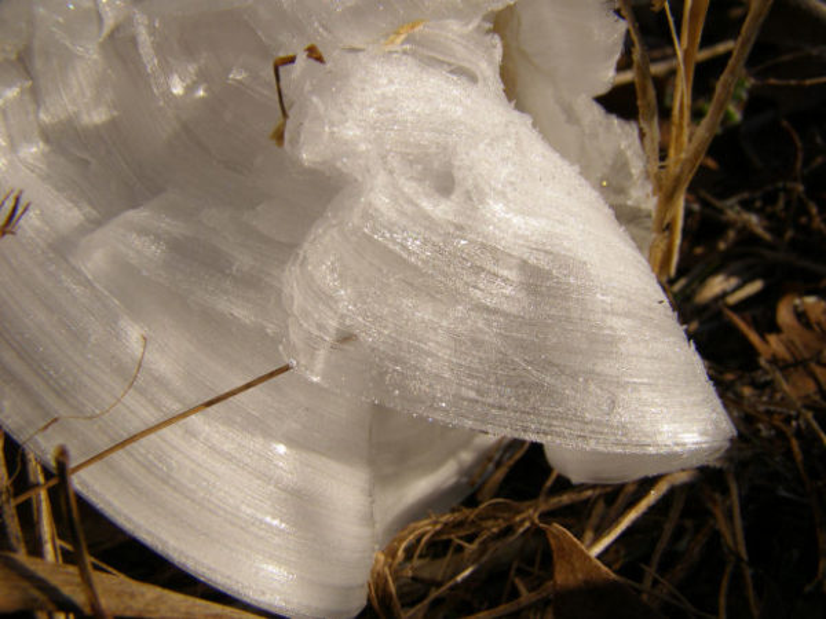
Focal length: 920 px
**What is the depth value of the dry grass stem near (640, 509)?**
It's about 12.5 cm away.

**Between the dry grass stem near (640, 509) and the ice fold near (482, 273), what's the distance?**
4.4 cm

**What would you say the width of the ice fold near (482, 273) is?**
About 3.6 cm, judging by the image.

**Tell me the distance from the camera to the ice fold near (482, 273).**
Approximately 10.5 cm.

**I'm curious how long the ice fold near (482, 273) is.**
6.0 cm end to end.

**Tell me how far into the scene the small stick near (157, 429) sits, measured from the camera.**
It's 10.7 cm away.

